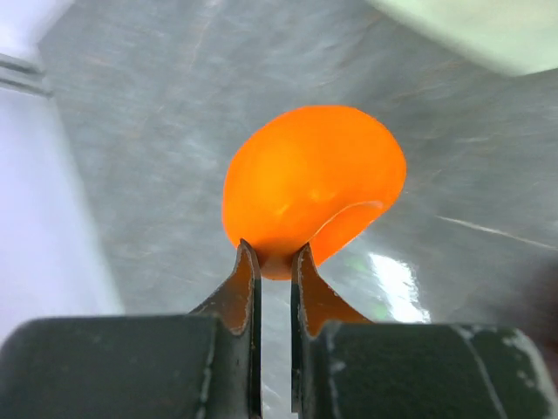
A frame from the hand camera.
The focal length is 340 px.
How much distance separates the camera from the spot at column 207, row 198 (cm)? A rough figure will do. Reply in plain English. The spot at column 207, row 198 is at a depth of 33 cm.
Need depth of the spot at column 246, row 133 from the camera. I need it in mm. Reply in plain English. Relative to the camera, the spot at column 246, row 133 sits at a depth of 307 mm.
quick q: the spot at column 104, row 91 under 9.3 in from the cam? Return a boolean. false
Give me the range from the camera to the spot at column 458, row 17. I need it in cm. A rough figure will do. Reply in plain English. The estimated depth of the spot at column 458, row 17 from the camera is 22 cm.
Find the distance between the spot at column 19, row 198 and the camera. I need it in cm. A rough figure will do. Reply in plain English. The spot at column 19, row 198 is at a depth of 40 cm.
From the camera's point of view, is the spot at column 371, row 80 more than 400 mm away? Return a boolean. false
